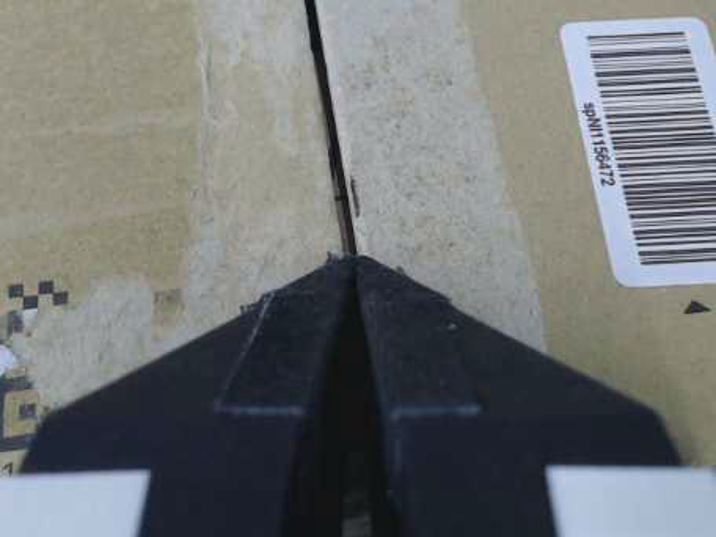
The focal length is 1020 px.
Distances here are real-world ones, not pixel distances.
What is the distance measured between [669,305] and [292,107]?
7.0cm

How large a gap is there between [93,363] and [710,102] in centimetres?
11.0

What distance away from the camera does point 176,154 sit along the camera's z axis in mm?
170

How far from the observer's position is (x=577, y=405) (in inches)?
3.83

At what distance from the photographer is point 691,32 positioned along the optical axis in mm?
180

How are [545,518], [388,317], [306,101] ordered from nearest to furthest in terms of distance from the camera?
[545,518]
[388,317]
[306,101]

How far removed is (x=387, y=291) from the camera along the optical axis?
143mm

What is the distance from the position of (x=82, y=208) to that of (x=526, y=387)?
9.1 centimetres

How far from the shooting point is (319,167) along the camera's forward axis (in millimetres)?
169

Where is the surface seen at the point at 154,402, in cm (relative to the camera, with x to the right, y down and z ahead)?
(-2.0, 1.3, 10.1)

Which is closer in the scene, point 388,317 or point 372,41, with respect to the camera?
point 388,317

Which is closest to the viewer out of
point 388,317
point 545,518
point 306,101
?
point 545,518

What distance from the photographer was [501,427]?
3.68 inches

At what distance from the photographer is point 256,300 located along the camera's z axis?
0.157m

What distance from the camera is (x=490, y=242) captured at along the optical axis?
160 mm

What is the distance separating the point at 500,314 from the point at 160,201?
0.189 ft

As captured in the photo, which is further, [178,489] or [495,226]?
[495,226]

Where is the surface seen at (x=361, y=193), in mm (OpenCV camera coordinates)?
(1, -12, 165)

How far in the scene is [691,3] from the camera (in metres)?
0.183

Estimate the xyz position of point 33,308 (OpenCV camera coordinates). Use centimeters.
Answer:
(-5.0, 0.6, 15.6)

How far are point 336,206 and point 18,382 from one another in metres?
0.056

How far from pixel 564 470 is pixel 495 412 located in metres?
0.014
